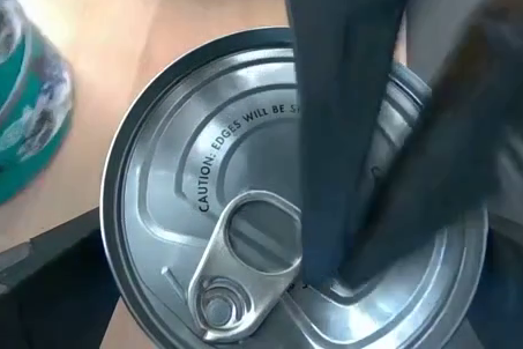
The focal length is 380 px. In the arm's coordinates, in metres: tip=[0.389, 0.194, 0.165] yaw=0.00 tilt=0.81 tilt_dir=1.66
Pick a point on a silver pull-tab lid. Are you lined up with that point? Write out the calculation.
Silver pull-tab lid: pixel (213, 164)
Spot straight below the gripper: (284, 210)
Gap right in the picture ≈ -0.016 m
Gap up in the picture ≈ 0.003 m
Picture right, in the arm's axes = (cos(yaw), sin(yaw)) = (cos(0.00), sin(0.00)) = (1.000, 0.000)
Picture up, in the arm's axes = (-sin(yaw), cos(yaw)) = (0.000, 1.000)
Move = gap right × picture right + gap up × picture up = -0.016 × (1.000, 0.000) + 0.003 × (0.000, 1.000) = (-0.016, 0.003) m
New position = tip + move = (0.389, 0.194) + (-0.016, 0.003) = (0.373, 0.197) m
Length of the move = √((-0.016)² + 0.003²) = 0.016 m
Lined up (within 0.02 m)? 0.016 < 0.02, so yes
